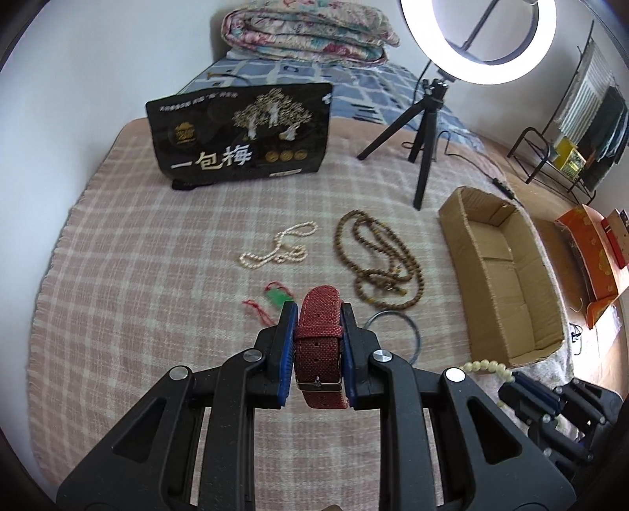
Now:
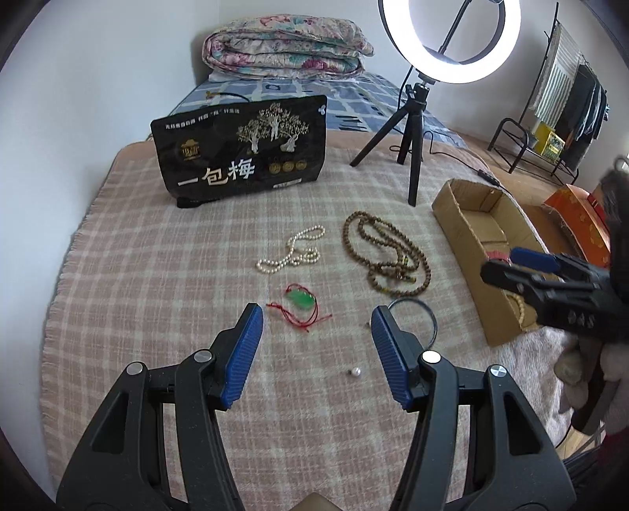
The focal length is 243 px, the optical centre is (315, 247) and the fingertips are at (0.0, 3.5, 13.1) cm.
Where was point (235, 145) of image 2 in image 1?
[231, 130]
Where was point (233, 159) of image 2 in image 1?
[229, 144]
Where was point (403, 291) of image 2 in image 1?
[389, 304]
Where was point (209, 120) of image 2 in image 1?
[204, 103]
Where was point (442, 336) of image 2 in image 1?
[424, 357]
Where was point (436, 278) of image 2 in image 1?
[430, 293]
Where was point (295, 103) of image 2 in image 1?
[298, 90]
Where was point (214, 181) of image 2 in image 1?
[208, 166]
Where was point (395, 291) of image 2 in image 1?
[381, 303]
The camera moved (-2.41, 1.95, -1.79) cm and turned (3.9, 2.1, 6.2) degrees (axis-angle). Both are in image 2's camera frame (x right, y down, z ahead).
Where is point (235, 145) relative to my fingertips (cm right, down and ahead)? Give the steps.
Same point in image 1: (231, 130)
Lens distortion: too large to triangulate
Depth ~ 29.3 cm
Right of the camera ~ -10.8 cm
Down from the camera ~ -13.8 cm
Offset = (right, down, depth) - fingertips = (-10.8, -13.8, 29.3) - (0.0, 3.5, 13.1) = (-10.8, -17.3, 16.2) cm
Between the fingers? no
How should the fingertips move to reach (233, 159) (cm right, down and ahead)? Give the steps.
Same point in image 1: (229, 144)
Lens distortion: too large to triangulate
Depth ~ 30.6 cm
Right of the camera ~ -11.3 cm
Down from the camera ~ -12.2 cm
Offset = (right, down, depth) - fingertips = (-11.3, -12.2, 30.6) - (0.0, 3.5, 13.1) = (-11.3, -15.7, 17.5) cm
Between the fingers? no
